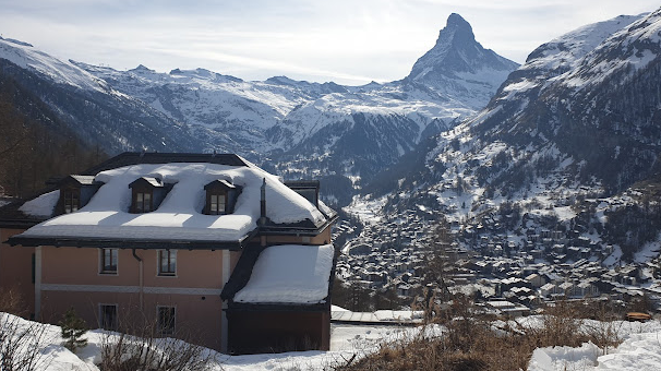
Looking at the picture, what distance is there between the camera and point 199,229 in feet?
73.1

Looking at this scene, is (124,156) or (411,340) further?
(124,156)

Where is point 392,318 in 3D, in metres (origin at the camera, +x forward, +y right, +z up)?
(26.48, 3.10, -6.65)

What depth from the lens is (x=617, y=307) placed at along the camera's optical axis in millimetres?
20222

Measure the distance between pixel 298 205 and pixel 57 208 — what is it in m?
11.9

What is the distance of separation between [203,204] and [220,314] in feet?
19.4

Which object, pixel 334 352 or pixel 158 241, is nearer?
pixel 334 352

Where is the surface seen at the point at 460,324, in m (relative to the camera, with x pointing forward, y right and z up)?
(12.04, 2.98, -3.18)

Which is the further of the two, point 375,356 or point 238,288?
point 238,288

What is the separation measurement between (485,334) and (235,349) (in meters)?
12.8

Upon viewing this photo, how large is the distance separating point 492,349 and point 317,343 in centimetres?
1162

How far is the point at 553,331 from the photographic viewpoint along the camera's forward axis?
10135 mm

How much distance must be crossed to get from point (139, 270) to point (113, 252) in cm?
138

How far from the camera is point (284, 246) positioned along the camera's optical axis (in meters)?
24.2

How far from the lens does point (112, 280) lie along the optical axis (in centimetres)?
2303

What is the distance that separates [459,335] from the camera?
458 inches

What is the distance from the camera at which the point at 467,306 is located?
12.7 metres

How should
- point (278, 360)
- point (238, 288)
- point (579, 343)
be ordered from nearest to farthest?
point (579, 343)
point (278, 360)
point (238, 288)

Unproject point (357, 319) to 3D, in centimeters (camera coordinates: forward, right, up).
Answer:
(2673, 136, -676)

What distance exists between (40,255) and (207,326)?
8.09 m

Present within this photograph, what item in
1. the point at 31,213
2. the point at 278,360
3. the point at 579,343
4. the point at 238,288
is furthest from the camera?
the point at 31,213

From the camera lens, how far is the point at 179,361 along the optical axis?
10574 mm

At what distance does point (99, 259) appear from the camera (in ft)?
75.7
